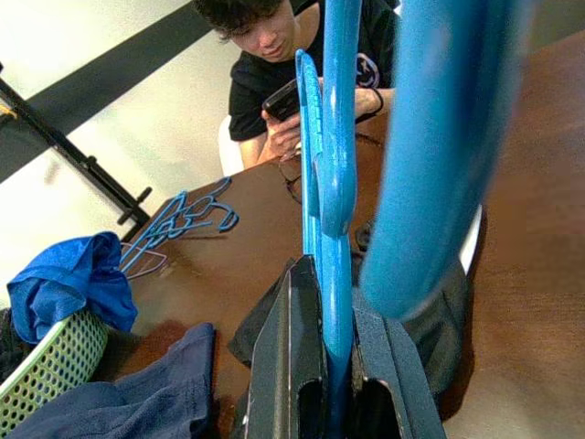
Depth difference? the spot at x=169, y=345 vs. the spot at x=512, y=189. 13.3 centimeters.
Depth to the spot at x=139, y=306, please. 57.6 centimeters.
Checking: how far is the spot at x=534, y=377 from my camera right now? 19.5 centimeters.
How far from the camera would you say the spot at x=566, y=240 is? 24.2 centimeters.
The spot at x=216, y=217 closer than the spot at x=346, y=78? Nope.
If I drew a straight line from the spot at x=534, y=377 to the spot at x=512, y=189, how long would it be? 16.1 centimeters.
